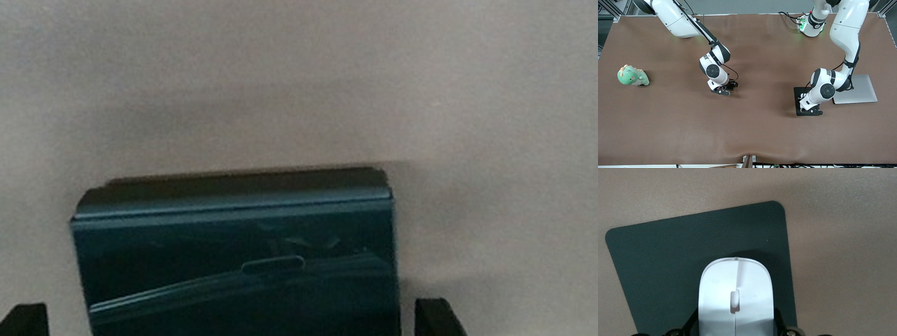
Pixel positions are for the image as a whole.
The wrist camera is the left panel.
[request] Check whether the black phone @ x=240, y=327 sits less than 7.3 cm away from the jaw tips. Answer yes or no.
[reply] Yes
